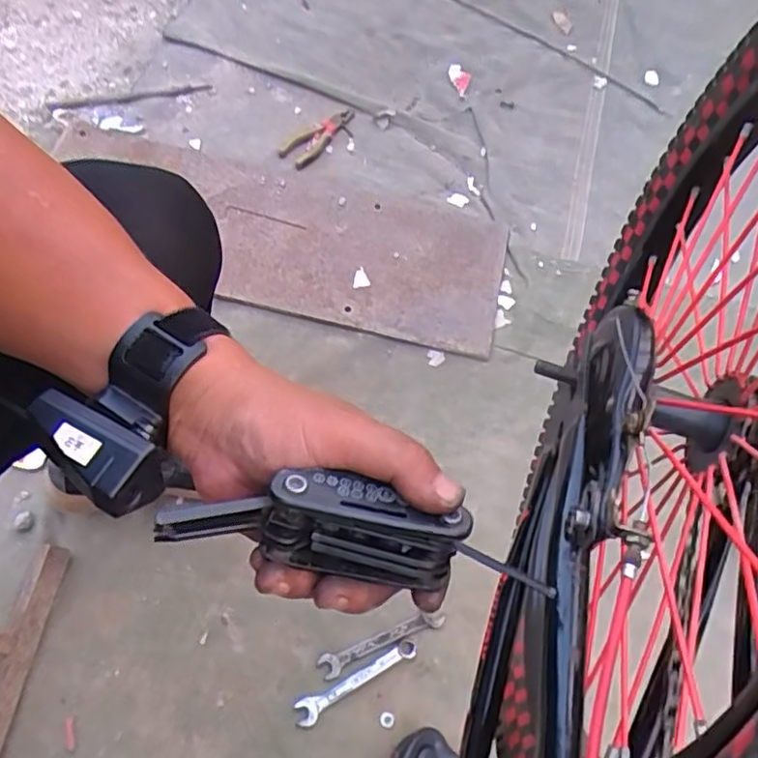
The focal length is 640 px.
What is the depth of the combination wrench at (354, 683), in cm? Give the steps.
Edges: (296, 723), (414, 644)
Physical span parallel to the image plane ≈ 16.5 cm
Span in the image = √((414 - 296)² + (723 - 644)²) = 142 px
Depth = focal length × physical span / span in the image = 640 × 16.5 / 142 = 74.4 cm
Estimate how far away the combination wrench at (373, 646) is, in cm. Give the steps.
Edges: (325, 668), (442, 612)
Physical span parallel to the image plane ≈ 15.5 cm
Span in the image = √((442 - 325)² + (668 - 612)²) = 130 px
Depth = focal length × physical span / span in the image = 640 × 15.5 / 130 = 76.3 cm
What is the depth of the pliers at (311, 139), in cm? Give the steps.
Edges: (281, 158), (351, 108)
Physical span parallel to the image plane ≈ 15.8 cm
Span in the image = √((351 - 281)² + (158 - 108)²) = 86 px
Depth = focal length × physical span / span in the image = 640 × 15.8 / 86 = 117.6 cm
